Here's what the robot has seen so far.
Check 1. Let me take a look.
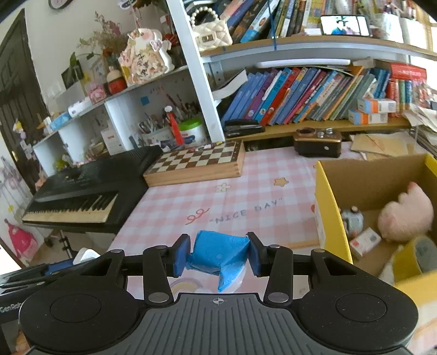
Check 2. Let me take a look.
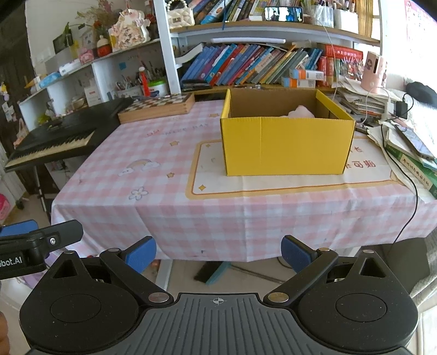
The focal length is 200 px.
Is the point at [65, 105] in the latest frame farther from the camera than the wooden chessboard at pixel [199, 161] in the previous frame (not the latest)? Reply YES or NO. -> YES
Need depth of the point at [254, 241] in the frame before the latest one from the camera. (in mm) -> Approx. 119 millimetres
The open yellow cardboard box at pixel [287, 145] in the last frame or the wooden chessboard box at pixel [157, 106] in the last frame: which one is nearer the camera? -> The open yellow cardboard box
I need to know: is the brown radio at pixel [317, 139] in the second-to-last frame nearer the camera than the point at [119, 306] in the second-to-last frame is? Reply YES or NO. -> NO
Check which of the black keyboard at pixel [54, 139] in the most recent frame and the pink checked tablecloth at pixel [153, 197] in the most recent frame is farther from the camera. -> The black keyboard
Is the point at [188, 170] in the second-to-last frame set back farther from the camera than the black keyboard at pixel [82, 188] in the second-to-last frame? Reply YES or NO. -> NO
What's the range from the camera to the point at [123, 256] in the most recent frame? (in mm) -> Approx. 94 millimetres
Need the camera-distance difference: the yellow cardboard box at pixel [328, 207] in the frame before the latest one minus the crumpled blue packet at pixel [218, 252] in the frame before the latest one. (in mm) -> Approx. 108 millimetres
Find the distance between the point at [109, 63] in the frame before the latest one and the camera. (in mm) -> Approx. 663 millimetres
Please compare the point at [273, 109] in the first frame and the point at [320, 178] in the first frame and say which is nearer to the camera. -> The point at [320, 178] in the first frame
